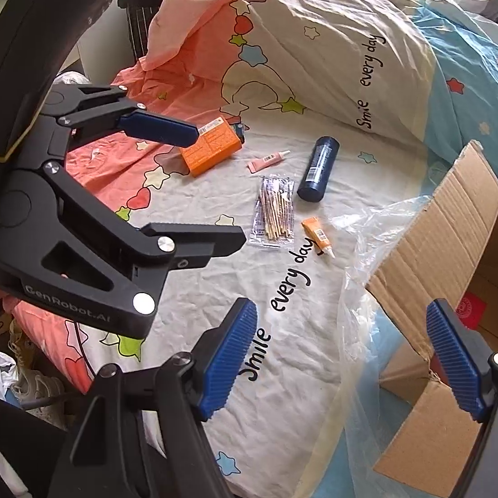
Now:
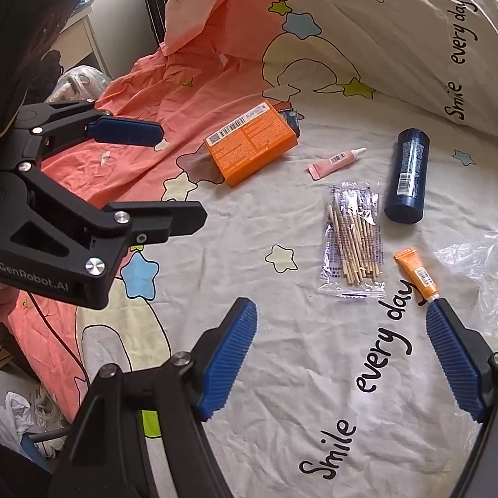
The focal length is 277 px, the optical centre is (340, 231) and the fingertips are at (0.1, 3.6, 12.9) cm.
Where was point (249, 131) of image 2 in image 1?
[208, 137]
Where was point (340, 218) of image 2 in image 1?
[266, 197]
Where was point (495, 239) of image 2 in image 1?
[379, 212]
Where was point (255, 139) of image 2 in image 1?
[212, 143]
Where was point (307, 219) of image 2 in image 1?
[244, 198]
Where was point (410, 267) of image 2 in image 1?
[312, 229]
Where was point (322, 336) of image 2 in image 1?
[249, 272]
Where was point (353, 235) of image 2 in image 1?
[274, 208]
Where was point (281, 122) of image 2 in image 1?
[231, 132]
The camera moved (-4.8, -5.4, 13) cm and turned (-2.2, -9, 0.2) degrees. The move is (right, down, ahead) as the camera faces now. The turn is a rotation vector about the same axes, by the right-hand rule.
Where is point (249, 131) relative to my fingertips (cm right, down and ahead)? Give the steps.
Same point in image 1: (208, 137)
Lens distortion: too large to triangulate
Depth ≈ 31.3 cm
Right of the camera ≈ -11.1 cm
Down from the camera ≈ -12.3 cm
From the fingertips = (right, down, depth) − fingertips = (-11.1, -12.3, 31.3) − (0.1, 3.6, 12.9) = (-11.2, -15.9, 18.4) cm
Is that point where the fingertips would close? no
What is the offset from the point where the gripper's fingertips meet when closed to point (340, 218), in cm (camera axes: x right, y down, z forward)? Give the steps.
Same point in image 1: (266, 197)
Lens distortion: small
With the camera's turn undone = (266, 197) rotated by (2.2, 9, -0.2) degrees = (311, 187)
Shift in y = 187 − 218 = -31 px
Pixels from centre = 187 − 231 = -44 px
Depth = (focal length × move down − pixels from centre × move ahead) / shift = (277 × (-5.4) − (-44) × 13) / (-31) = (-1495.8 − (-572)) / (-31) = -923.8 / (-31) = 29.8 cm
Right of the camera = (x − centre x) × depth / focal length = (340 − 340) × 29.8 / 277 = 0.0 cm
Down from the camera = (y − centre y) × depth / focal length = (218 − 231) × 29.8 / 277 = -1.4 cm
From the fingertips = (right, down, depth) − fingertips = (0.0, -1.4, 29.8) − (0.1, 3.6, 12.9) = (-0.1, -5.0, 16.9) cm
Is that point where the fingertips would close? no
